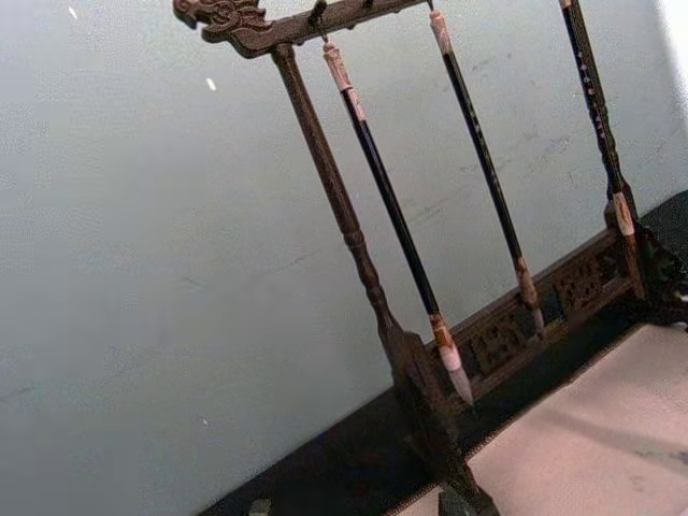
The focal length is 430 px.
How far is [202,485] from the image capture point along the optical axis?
16.74 inches

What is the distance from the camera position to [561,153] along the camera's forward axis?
19.29 inches

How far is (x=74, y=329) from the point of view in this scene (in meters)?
0.362

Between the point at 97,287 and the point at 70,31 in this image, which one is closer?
the point at 70,31

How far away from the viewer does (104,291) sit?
0.364m

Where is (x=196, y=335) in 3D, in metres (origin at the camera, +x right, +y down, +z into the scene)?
(-0.140, 0.079, 0.397)

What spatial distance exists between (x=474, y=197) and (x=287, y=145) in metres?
0.212

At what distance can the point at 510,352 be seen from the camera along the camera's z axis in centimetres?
31.2

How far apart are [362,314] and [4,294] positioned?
315 mm

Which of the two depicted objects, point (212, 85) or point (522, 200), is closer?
point (212, 85)

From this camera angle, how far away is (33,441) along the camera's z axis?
14.52 inches

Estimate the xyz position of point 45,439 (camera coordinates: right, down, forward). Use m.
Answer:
(-0.266, 0.166, 0.372)

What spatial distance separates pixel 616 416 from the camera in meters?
0.307

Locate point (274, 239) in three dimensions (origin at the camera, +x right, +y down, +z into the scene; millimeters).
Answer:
(-68, -12, 404)

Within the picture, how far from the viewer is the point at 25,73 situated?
0.317m

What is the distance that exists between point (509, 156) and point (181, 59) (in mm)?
344

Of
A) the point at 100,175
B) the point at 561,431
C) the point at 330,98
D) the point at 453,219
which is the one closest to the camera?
the point at 561,431

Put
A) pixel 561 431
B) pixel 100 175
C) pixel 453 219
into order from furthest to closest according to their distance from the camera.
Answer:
pixel 453 219, pixel 100 175, pixel 561 431

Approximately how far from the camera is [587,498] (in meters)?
0.267

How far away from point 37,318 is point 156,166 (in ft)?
0.531

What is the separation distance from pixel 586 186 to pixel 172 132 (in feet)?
1.526

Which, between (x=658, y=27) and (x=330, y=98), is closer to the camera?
(x=330, y=98)

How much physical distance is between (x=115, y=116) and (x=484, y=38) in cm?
35.8
